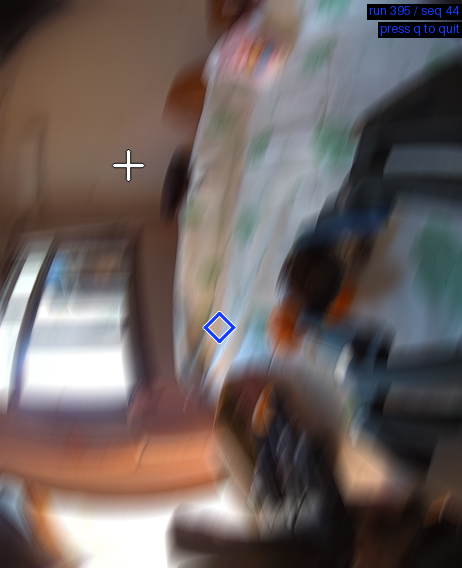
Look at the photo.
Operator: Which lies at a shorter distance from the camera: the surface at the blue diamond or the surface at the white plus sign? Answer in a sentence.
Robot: It looks like the surface at the blue diamond is nearer.
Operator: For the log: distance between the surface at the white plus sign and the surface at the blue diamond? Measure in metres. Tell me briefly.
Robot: 2.30 meters or so.
